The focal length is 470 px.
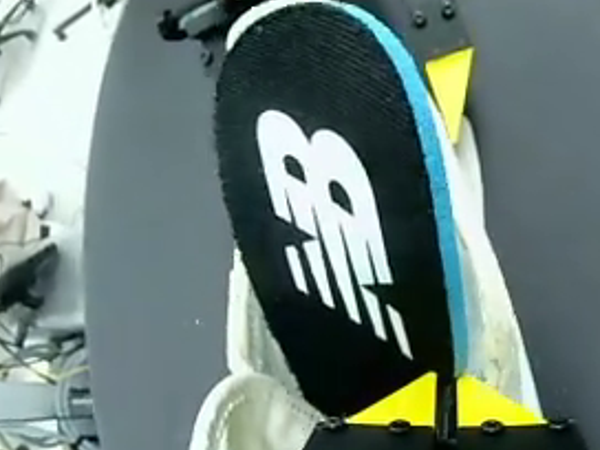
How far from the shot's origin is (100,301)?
1.008 feet

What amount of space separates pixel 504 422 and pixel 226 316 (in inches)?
7.52

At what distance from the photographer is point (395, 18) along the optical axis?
250mm

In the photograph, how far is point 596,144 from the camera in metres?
0.187

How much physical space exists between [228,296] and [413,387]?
0.167 meters

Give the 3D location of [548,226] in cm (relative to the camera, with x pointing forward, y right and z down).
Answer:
(19.1, 11.2, 0.1)

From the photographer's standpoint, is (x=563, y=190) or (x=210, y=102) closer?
(x=563, y=190)

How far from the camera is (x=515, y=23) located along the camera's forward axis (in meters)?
0.218

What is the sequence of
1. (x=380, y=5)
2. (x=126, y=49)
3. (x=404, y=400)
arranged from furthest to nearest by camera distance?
(x=126, y=49) → (x=380, y=5) → (x=404, y=400)

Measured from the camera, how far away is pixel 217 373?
0.829 feet

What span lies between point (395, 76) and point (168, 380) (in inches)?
9.26

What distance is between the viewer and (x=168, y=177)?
0.298m

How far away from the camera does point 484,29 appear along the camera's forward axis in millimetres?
225

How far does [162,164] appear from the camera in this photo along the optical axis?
0.303 metres

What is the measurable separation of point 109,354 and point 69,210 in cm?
144.4

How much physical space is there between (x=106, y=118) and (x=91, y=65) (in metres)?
1.629

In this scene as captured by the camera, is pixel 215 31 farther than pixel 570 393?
Yes

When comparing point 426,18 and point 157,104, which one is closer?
point 426,18

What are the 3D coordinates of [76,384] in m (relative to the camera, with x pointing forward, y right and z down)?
(0.950, -0.542, 0.353)

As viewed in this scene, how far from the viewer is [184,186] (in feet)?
0.951

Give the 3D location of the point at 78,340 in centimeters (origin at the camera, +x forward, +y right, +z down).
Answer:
(101.8, -55.3, 26.8)

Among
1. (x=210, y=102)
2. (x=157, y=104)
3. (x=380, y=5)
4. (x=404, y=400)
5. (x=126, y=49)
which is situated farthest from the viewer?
(x=126, y=49)

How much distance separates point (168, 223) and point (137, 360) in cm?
8.9
